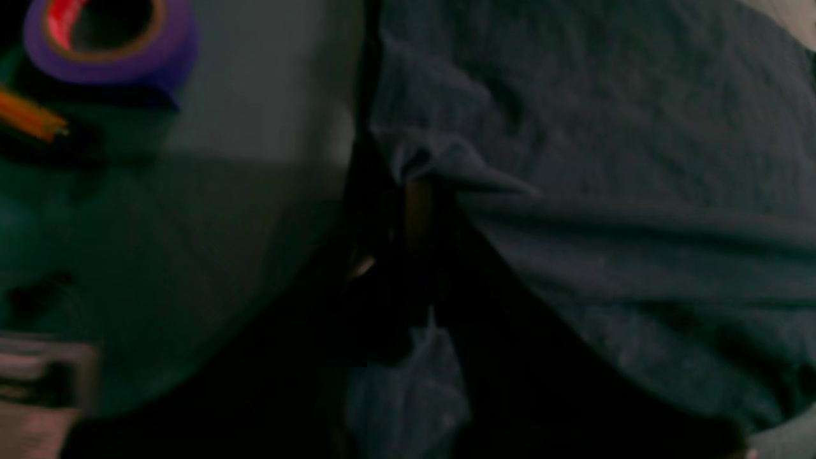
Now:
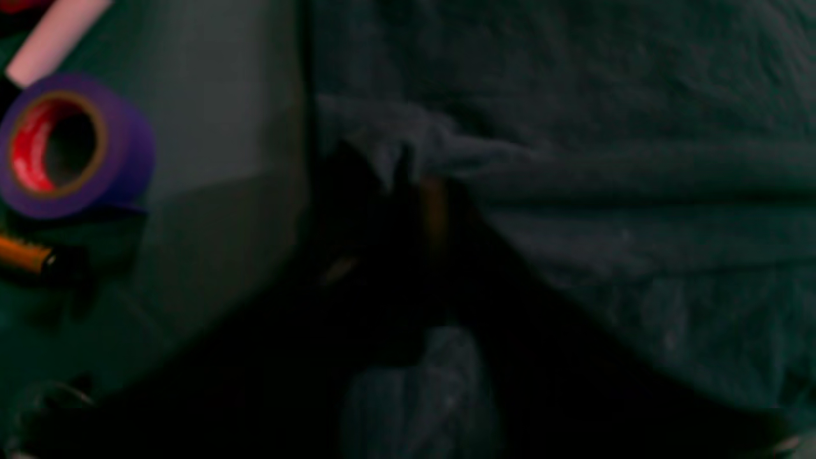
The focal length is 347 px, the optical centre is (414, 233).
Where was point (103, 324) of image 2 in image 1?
[105, 215]
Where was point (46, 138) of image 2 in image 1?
[81, 7]
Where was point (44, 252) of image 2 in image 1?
[58, 121]
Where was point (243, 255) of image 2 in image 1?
[273, 176]
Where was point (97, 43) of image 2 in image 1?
out of view
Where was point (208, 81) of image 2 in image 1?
out of view
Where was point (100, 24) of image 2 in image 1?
out of view
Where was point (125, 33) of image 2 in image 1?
out of view
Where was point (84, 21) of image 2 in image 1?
out of view
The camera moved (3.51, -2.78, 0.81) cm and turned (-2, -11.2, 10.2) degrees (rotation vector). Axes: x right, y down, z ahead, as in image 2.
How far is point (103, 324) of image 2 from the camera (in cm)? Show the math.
Same point in image 1: (105, 215)
Lens distortion: small
With the camera's turn undone = (105, 215) rotated by (2, 11.2, -10.2) degrees = (210, 248)
Disparity in x = 210 − 103 = 107 px
Pixels from centre = 210 − 414 = -204 px
Depth = (focal length × move right − pixels from centre × move ahead) / disparity = (347 × 3.51 − (-204) × 0.81) / 107 = (1217.97 − (-165.24)) / 107 = 1383.21 / 107 = 12.9 cm
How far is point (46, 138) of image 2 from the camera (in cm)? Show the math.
Same point in image 1: (81, 7)
Lens distortion: too large to triangulate
Depth by eye ≈ 12.8 cm
